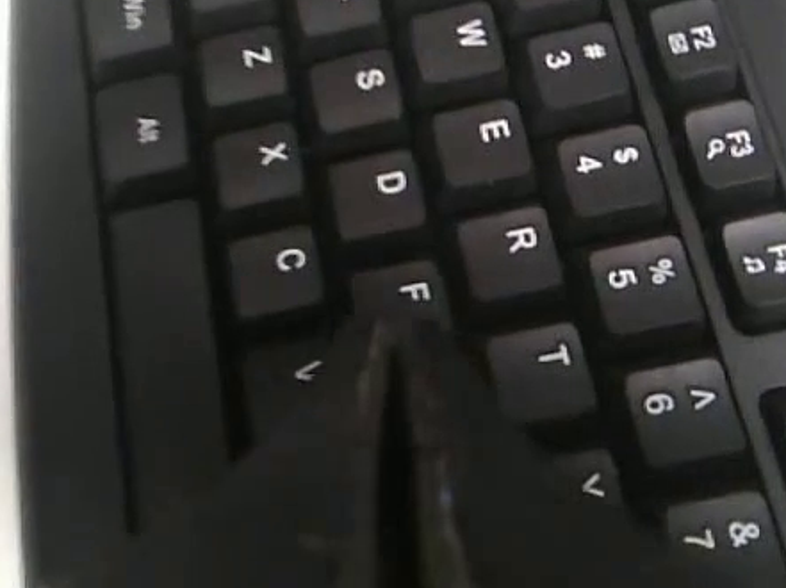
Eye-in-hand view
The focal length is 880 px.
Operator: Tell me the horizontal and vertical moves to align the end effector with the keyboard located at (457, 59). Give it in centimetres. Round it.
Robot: Move 1 centimetre to the right and 4 centimetres up.
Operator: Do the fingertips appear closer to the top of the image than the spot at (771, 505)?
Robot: Yes.
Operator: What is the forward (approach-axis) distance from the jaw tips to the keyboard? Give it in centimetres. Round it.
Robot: Approx. 5 centimetres.
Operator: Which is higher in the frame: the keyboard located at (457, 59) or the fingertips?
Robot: The keyboard located at (457, 59) is higher in the frame.
